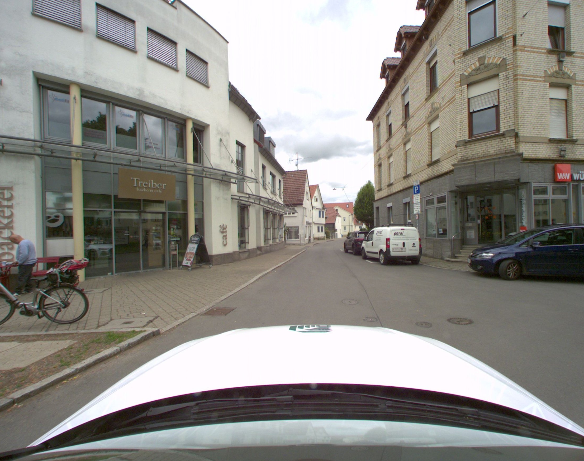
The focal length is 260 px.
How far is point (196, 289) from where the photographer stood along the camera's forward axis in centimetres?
714

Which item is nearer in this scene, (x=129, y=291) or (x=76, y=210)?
(x=129, y=291)

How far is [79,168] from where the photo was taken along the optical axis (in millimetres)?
8553

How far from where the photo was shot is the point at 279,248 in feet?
73.7

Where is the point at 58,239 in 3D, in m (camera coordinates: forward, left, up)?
(8.56, 7.34, -0.28)

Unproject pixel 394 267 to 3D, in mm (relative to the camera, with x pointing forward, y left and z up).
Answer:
(10332, -4263, -1486)

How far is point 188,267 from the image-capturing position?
1112 cm

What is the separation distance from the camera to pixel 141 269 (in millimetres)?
11023

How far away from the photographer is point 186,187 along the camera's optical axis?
11208 mm

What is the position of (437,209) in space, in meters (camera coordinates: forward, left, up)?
(12.12, -7.14, 1.03)

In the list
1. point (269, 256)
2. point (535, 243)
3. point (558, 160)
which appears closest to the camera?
point (535, 243)

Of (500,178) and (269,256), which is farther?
(269,256)

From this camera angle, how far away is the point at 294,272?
970cm

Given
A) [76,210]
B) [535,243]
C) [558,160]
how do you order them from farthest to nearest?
[558,160] > [76,210] > [535,243]

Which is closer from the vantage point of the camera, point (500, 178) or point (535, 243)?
point (535, 243)

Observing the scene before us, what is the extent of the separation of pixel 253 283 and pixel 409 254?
22.8 feet

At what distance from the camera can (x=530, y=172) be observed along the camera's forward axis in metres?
9.04

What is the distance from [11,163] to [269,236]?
13709mm

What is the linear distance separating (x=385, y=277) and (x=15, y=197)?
1104cm

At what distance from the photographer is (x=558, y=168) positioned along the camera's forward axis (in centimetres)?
908

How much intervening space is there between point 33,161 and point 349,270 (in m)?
10.3

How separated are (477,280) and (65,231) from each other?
1273cm

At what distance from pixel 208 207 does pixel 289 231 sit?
73.1ft
